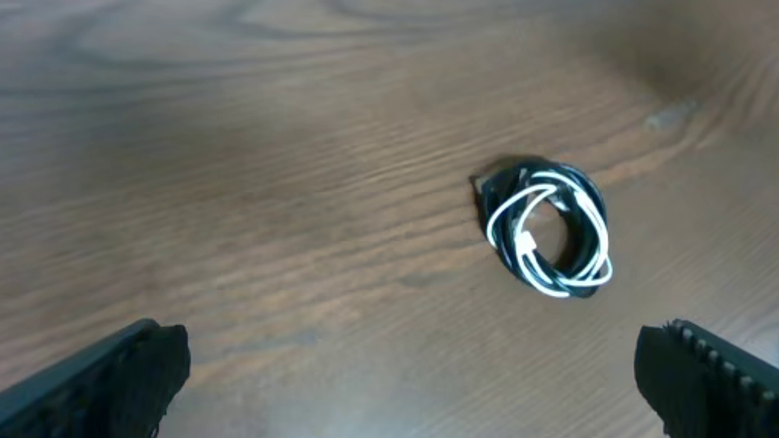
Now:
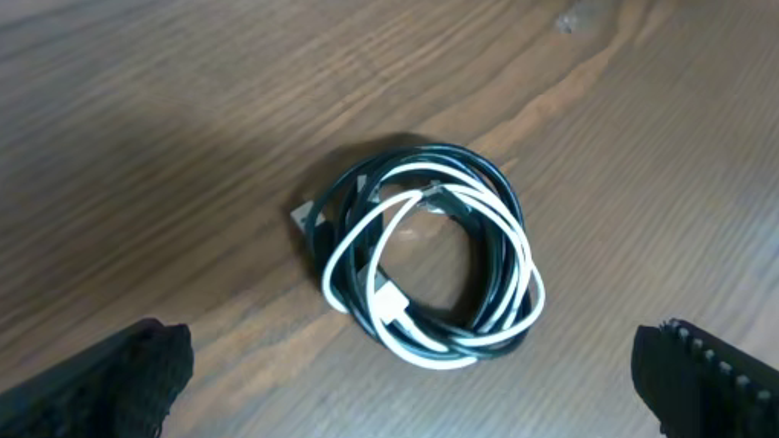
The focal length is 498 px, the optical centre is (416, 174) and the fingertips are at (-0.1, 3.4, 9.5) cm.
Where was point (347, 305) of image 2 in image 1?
[497, 239]
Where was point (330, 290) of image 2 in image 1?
[491, 227]
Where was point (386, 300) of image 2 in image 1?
[525, 240]
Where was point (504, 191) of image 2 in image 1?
[599, 205]
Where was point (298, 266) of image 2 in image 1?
[472, 210]
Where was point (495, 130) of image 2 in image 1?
[596, 173]
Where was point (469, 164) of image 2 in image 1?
[583, 183]
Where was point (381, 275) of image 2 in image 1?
[523, 226]
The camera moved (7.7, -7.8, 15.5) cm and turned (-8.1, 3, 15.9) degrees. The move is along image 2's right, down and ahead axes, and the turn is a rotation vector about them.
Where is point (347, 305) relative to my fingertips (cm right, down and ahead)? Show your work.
Same point in image 1: (497, 239)
Lens distortion: small
Corrected for the turn = (497, 239) rotated by (8.1, -3, -15.9) degrees = (475, 148)
Parallax in y = 148 - 305 = -157 px
Pixels from centre = 148 - 174 = -26 px
Depth = (focal length · move down - pixels from centre · move ahead) / parallax = (498 · (-7.8) - (-26) · 15.5) / (-157) = (-3884.4 - (-403)) / (-157) = -3481.4 / (-157) = 22.2 cm
Right of the camera = (x - centre x) · depth / focal length = (347 - 416) · 22.2 / 498 = -3.1 cm
Down from the camera = (y - centre y) · depth / focal length = (305 - 174) · 22.2 / 498 = 5.8 cm
Offset = (right, down, depth) - fingertips = (-3.1, 5.8, 22.2) - (-0.1, 3.4, 9.5) = (-3.0, 2.4, 12.7) cm
Between the fingers? no
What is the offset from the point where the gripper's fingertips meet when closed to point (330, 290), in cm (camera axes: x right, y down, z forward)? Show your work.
Same point in image 1: (491, 227)
Lens distortion: small
Corrected for the turn = (491, 227) rotated by (8.1, -3, -15.9) degrees = (467, 138)
Parallax in y = 138 - 290 = -152 px
Pixels from centre = 138 - 174 = -36 px
Depth = (focal length · move down - pixels from centre · move ahead) / parallax = (498 · (-7.8) - (-36) · 15.5) / (-152) = (-3884.4 - (-558)) / (-152) = -3326.4 / (-152) = 21.9 cm
Right of the camera = (x - centre x) · depth / focal length = (330 - 416) · 21.9 / 498 = -3.8 cm
Down from the camera = (y - centre y) · depth / focal length = (290 - 174) · 21.9 / 498 = 5.1 cm
Offset = (right, down, depth) - fingertips = (-3.8, 5.1, 21.9) - (-0.1, 3.4, 9.5) = (-3.7, 1.7, 12.4) cm
Between the fingers? no
